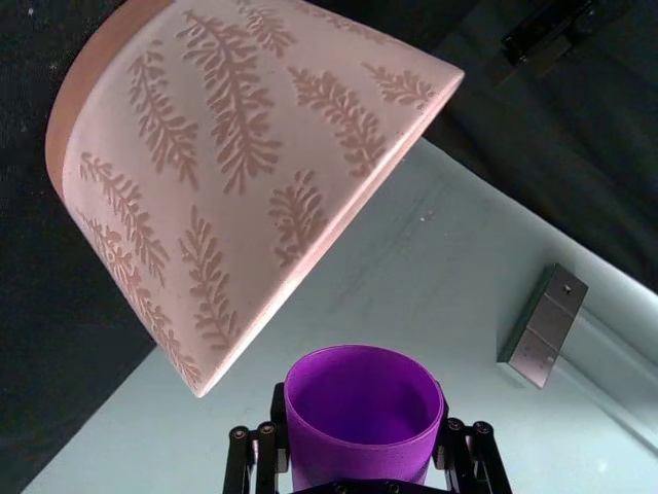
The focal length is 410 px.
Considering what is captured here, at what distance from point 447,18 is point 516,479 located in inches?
31.40

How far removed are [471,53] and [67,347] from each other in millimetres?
836

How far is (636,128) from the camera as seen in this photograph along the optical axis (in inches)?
28.04

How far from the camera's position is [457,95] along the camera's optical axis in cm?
83.3

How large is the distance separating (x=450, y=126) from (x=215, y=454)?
755mm

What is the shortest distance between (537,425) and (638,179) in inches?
20.38

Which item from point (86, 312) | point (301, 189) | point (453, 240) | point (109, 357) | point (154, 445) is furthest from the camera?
point (453, 240)

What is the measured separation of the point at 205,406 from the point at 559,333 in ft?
2.319

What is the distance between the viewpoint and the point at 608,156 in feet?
2.545

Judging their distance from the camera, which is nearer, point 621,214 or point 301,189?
point 301,189

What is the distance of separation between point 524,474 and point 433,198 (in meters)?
0.575

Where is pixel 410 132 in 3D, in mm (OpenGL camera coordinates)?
(17, 23, -81)

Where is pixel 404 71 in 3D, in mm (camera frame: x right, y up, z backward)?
(17, 39, -90)

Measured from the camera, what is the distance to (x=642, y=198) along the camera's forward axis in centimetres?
78.8

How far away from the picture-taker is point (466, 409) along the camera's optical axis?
2.539ft

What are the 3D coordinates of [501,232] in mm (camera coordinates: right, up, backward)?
(388, 35, -908)

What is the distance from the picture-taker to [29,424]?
0.269 meters

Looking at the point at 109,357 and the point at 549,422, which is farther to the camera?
the point at 549,422

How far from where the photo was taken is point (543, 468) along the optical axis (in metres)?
0.773

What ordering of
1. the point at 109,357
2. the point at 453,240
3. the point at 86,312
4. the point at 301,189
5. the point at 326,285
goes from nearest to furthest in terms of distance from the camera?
the point at 301,189
the point at 86,312
the point at 109,357
the point at 326,285
the point at 453,240

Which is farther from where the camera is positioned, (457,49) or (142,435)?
(457,49)

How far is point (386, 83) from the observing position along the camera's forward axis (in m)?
0.087

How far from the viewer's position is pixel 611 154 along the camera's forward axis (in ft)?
2.523
